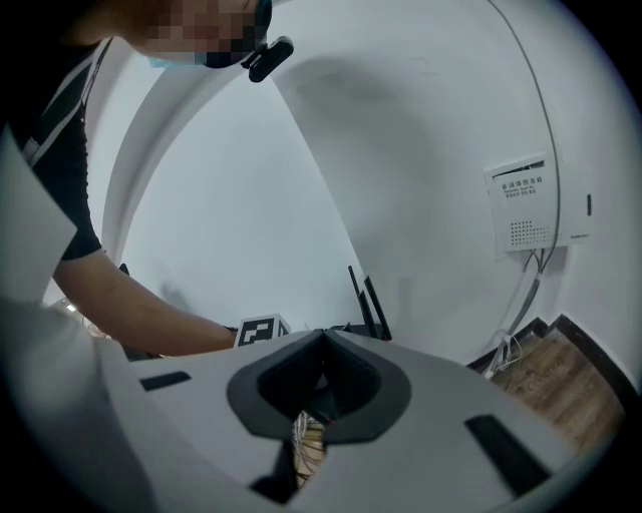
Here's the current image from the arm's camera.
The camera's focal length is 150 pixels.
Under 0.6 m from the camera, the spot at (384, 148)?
yep

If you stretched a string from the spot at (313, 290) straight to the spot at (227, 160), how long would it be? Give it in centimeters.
50.0 cm

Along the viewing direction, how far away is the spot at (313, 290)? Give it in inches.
18.5 in

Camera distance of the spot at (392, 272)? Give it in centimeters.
30.3 cm

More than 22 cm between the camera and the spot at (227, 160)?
yep

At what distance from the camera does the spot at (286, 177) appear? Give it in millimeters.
379 mm

